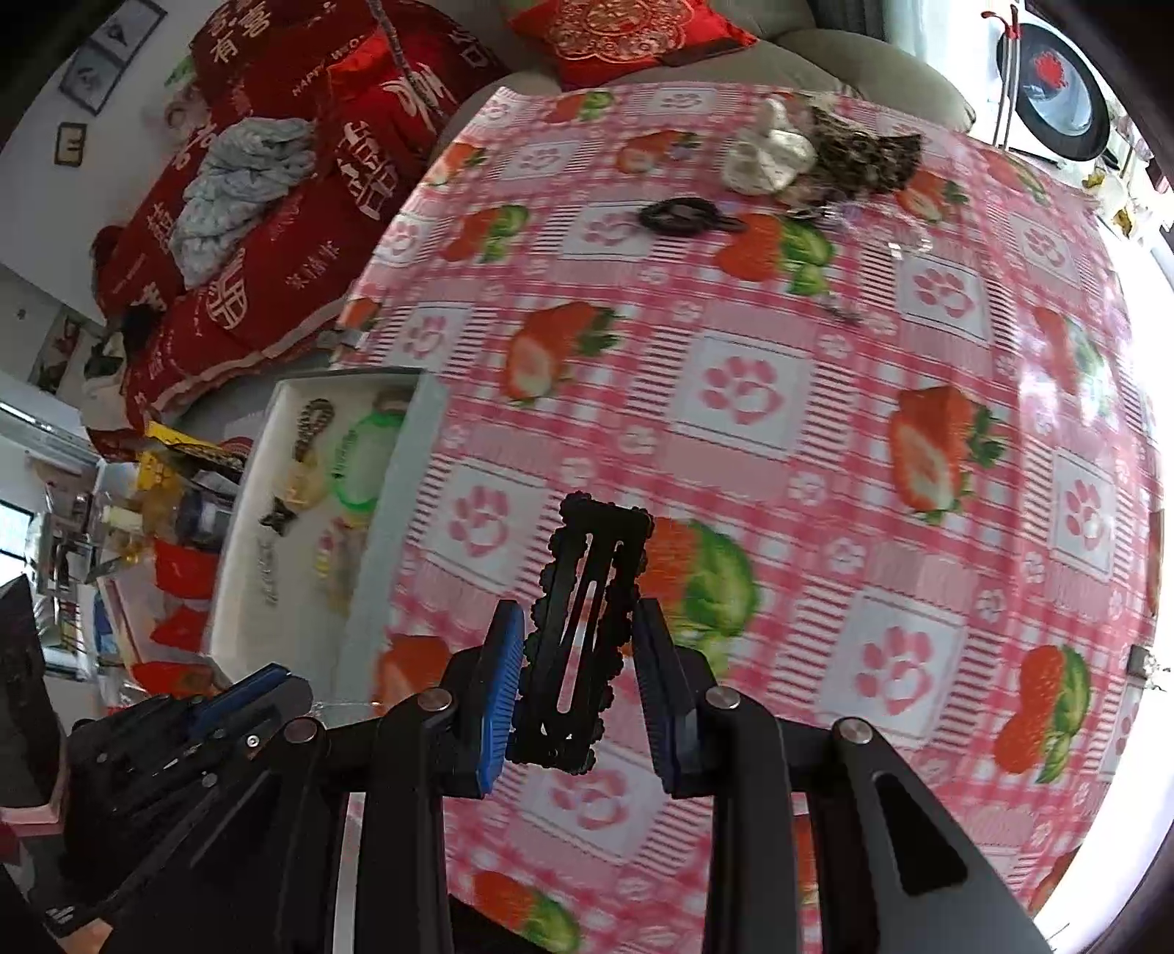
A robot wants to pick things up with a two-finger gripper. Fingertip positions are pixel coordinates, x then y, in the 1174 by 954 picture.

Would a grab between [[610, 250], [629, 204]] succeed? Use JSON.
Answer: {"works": false, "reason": "misses"}

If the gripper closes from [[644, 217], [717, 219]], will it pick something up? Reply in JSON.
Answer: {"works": false, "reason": "too_narrow"}

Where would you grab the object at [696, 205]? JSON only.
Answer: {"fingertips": [[668, 252], [697, 189]]}

